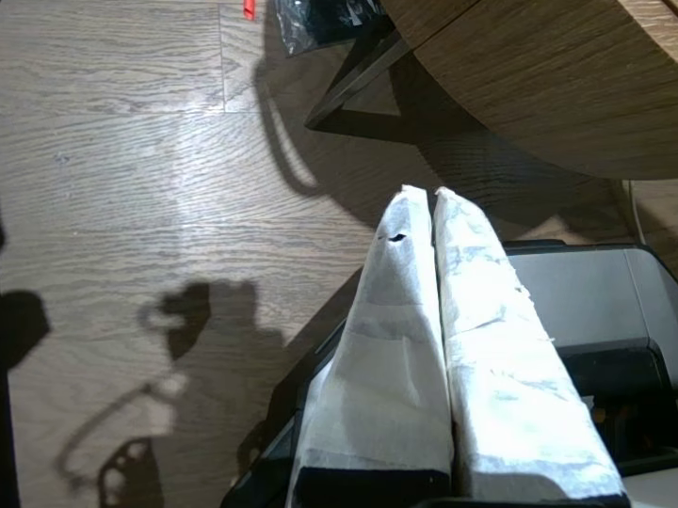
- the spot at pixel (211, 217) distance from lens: 75.1cm
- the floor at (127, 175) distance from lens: 72.8cm
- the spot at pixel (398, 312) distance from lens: 9.2cm
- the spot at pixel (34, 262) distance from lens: 71.0cm
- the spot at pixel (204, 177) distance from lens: 74.7cm
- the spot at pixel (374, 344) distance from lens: 8.7cm
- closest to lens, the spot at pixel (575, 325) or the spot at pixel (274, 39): the spot at pixel (575, 325)
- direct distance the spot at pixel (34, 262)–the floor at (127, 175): 14.2cm
